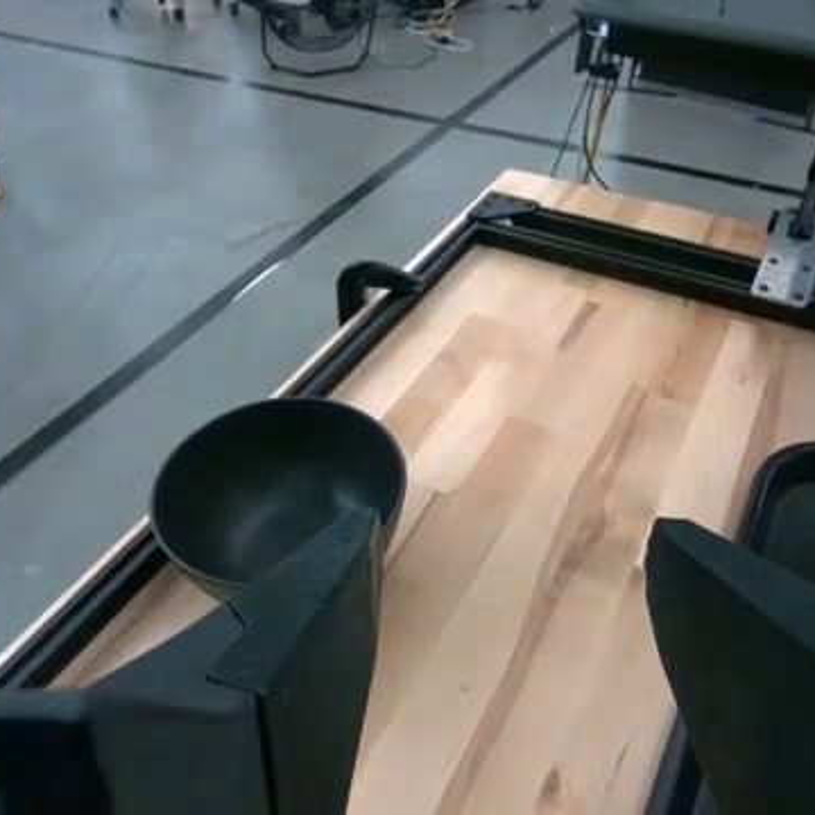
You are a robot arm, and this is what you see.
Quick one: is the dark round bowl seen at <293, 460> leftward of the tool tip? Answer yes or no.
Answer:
yes
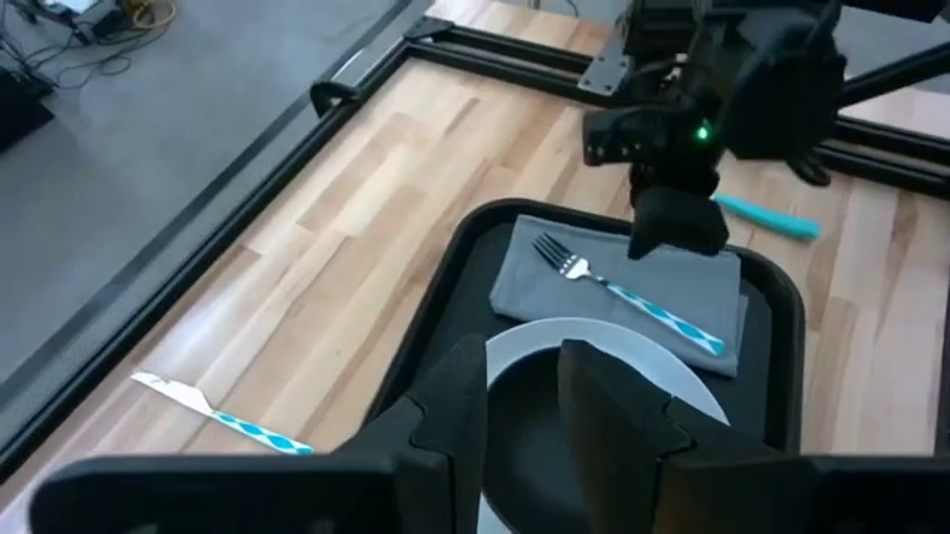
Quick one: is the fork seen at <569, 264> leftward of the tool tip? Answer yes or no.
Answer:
no
